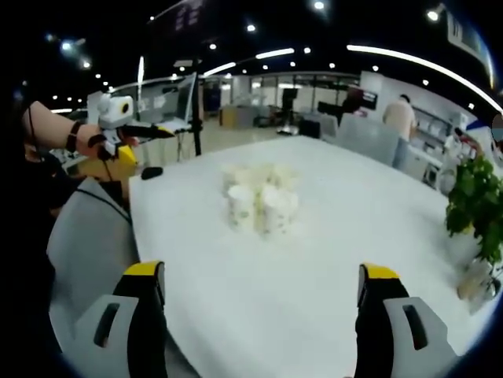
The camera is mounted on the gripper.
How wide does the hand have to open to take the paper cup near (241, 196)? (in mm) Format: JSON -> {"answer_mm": 51}
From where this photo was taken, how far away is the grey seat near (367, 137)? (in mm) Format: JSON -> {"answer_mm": 918}
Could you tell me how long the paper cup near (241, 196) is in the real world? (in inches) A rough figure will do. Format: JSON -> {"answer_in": 4}
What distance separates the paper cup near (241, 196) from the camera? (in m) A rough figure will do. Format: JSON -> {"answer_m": 0.32}
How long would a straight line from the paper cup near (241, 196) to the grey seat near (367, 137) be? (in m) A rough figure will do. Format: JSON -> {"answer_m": 1.04}
